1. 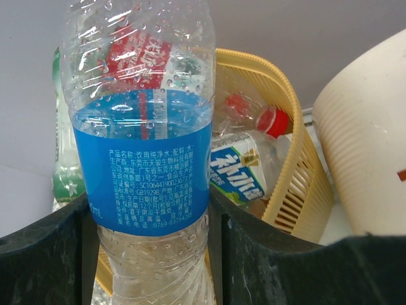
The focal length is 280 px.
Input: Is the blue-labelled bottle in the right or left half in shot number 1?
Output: left
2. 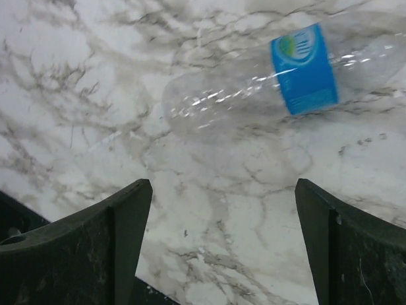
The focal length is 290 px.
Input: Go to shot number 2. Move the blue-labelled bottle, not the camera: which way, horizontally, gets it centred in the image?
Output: left
